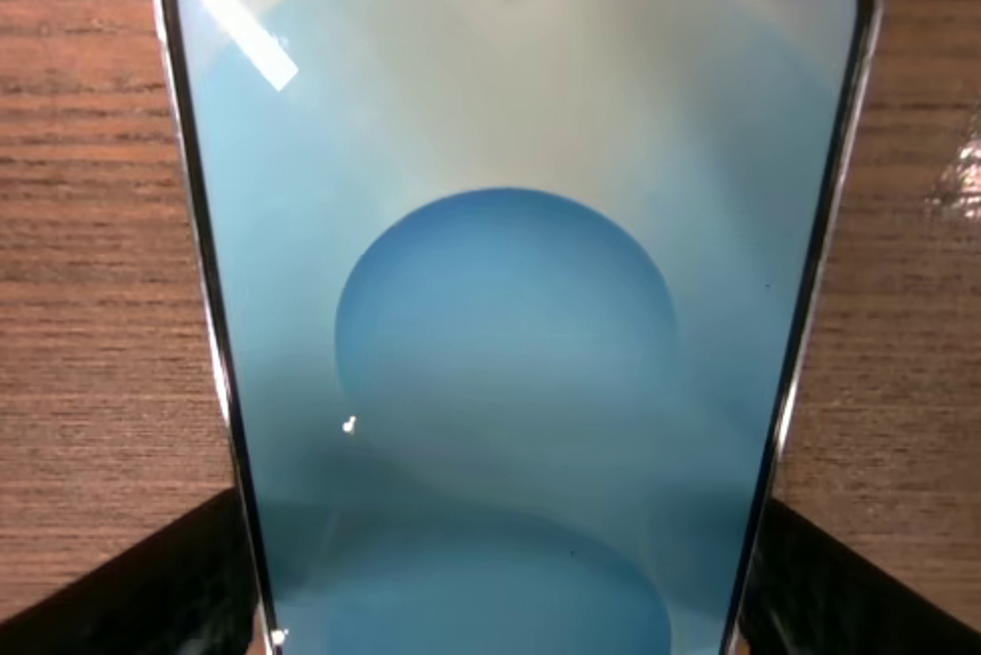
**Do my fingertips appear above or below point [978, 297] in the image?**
Below.

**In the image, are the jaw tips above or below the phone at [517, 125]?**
Below.

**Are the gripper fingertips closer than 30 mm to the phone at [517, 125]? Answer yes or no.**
No.

